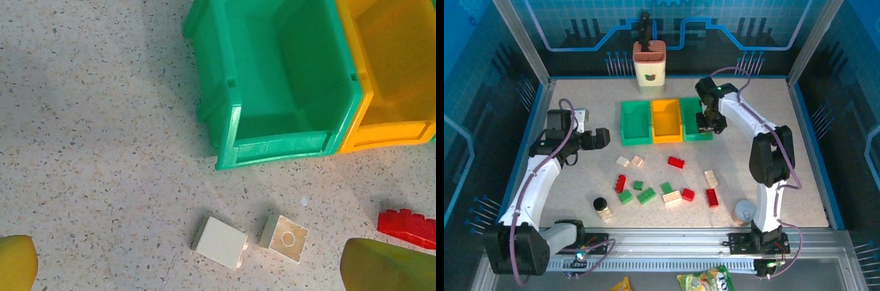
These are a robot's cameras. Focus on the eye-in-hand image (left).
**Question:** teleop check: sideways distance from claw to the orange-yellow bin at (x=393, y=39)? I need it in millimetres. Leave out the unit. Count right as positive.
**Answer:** +227

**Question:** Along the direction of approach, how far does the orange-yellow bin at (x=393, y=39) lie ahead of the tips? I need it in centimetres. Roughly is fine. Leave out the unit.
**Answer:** 29

